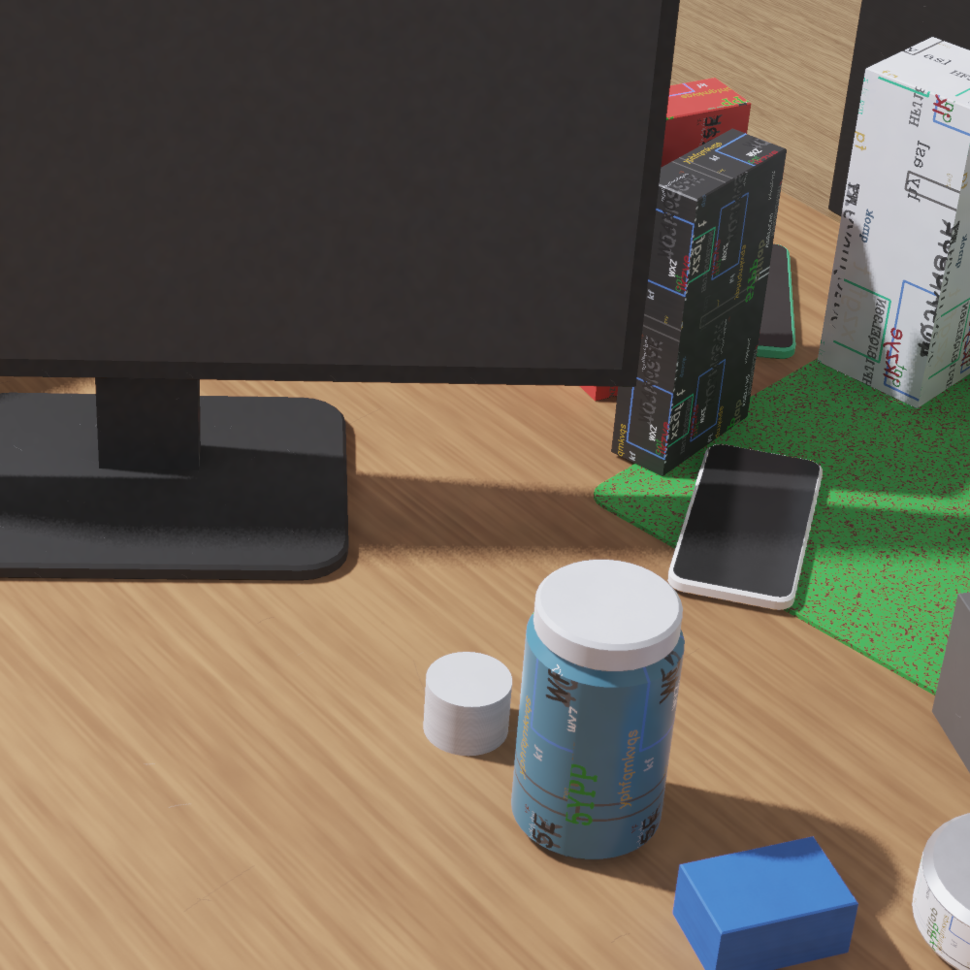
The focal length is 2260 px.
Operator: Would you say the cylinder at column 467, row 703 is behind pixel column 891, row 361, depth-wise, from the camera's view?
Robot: No.
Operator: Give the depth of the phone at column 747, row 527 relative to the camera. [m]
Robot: About 1.24 metres.
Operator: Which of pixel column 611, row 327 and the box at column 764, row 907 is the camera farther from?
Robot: Pixel column 611, row 327.
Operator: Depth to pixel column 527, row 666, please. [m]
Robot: About 1.00 metres.
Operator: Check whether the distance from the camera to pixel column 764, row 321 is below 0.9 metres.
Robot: No.
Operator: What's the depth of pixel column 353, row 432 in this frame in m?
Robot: About 1.32 metres.
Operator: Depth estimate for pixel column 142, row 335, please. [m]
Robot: About 1.20 metres.
